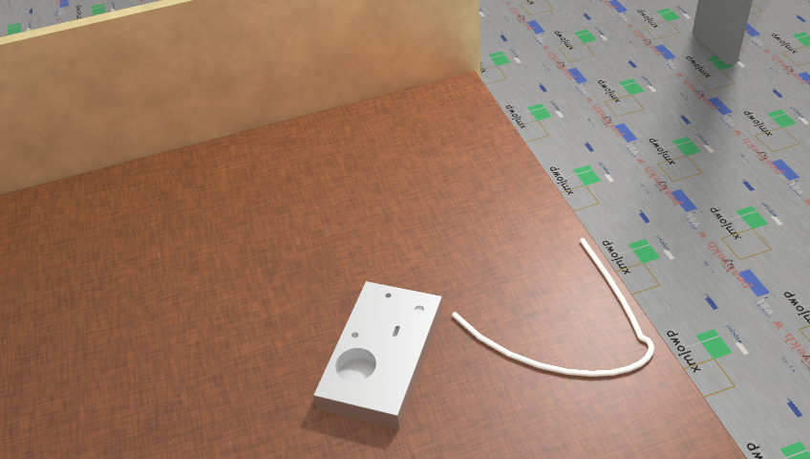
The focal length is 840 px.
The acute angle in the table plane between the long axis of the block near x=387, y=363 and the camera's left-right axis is 72 degrees.
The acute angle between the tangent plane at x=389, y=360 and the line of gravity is 90 degrees.
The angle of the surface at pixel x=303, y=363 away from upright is 90 degrees.
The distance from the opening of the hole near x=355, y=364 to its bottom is 21 mm.
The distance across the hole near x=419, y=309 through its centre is 12 mm.
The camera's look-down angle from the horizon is 45 degrees.
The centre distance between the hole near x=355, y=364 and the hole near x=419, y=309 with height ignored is 108 mm.
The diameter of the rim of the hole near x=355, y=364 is 48 mm.
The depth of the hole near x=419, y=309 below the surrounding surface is 3 mm.
